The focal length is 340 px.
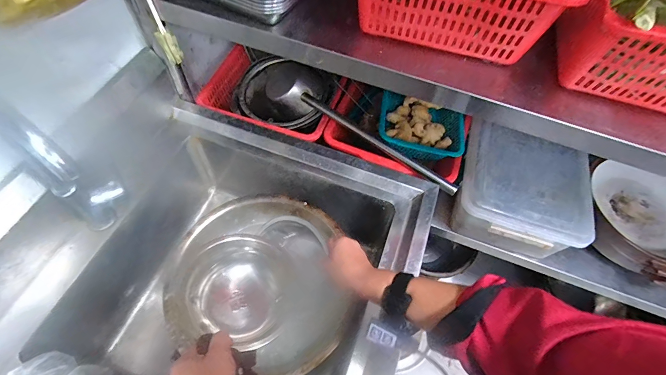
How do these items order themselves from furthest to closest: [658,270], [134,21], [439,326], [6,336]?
[658,270] > [134,21] > [6,336] > [439,326]

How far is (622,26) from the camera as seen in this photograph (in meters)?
0.42

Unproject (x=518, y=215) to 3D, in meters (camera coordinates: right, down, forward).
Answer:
(0.419, 0.063, 0.774)

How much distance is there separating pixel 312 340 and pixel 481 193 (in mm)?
492

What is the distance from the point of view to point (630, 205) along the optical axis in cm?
95.2

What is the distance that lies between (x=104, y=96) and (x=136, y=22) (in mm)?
171

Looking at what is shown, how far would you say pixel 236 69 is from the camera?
3.365 feet

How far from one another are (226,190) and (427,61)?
0.65 m

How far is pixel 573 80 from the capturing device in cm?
56.5

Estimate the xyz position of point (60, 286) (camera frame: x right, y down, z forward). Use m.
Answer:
(-0.511, 0.186, 0.643)

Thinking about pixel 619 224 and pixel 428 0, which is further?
pixel 619 224

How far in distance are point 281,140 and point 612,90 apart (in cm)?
62.5

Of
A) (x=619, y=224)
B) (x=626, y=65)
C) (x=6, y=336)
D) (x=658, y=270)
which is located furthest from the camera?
(x=619, y=224)

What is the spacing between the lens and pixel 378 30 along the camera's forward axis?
587 millimetres

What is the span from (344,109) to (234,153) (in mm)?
327

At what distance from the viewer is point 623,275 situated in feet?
2.92

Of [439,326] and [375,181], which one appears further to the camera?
[375,181]

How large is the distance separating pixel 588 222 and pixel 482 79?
447 mm

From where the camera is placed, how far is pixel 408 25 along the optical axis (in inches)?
22.27

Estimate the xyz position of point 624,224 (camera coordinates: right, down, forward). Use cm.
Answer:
(77.0, 9.8, 90.6)

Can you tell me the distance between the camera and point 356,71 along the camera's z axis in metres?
0.63

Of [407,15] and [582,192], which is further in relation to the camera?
[582,192]

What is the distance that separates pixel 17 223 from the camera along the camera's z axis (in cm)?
59.1
